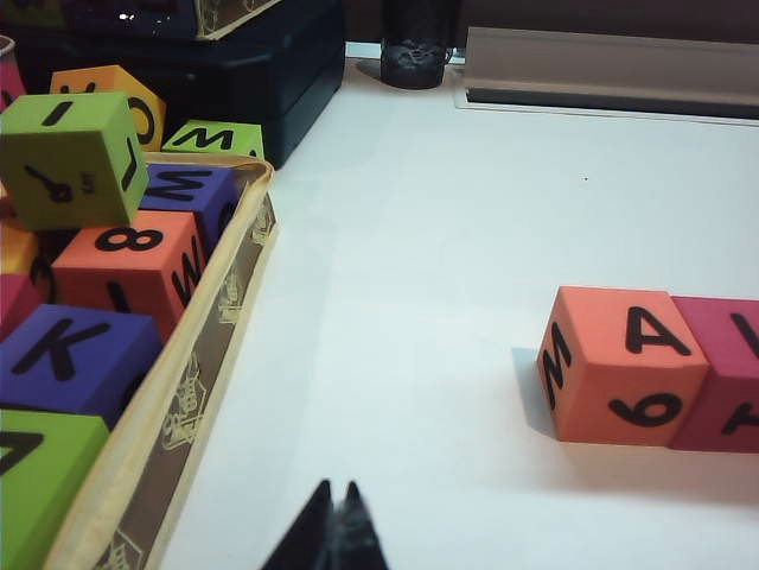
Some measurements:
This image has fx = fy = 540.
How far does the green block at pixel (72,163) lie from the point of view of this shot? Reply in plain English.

Measured from the camera, the green block at pixel (72,163) is 253mm away.

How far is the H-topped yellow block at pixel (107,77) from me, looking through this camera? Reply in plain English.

The H-topped yellow block at pixel (107,77) appears at a camera distance of 349mm.

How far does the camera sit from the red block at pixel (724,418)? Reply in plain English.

The z-distance from the camera to the red block at pixel (724,418) is 235mm.

